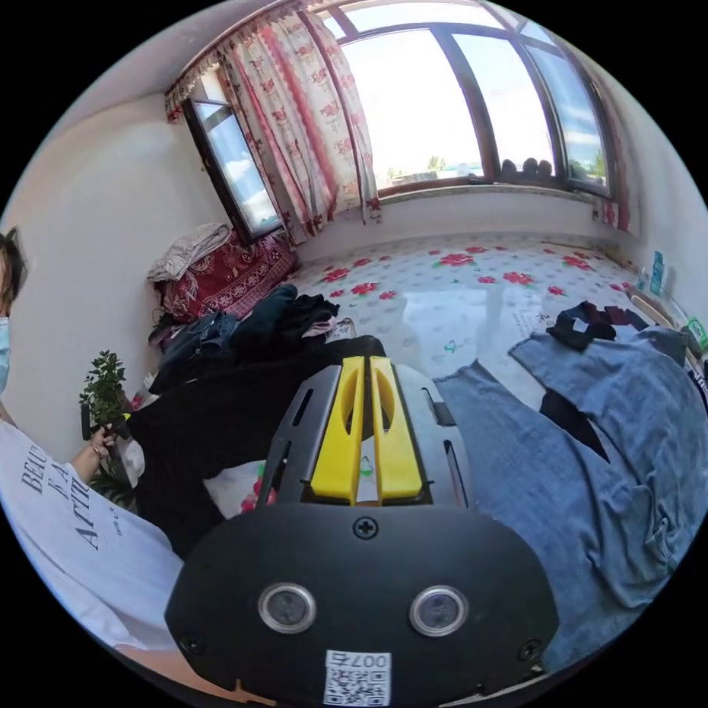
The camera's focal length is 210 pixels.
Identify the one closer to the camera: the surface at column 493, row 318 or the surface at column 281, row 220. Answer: the surface at column 493, row 318
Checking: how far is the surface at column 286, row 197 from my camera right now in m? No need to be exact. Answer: approx. 1.5 meters
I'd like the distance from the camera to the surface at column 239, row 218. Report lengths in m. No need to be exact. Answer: approx. 1.4 meters
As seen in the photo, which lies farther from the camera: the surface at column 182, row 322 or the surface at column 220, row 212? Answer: the surface at column 220, row 212
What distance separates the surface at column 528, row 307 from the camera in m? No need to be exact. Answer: approx. 0.7 meters
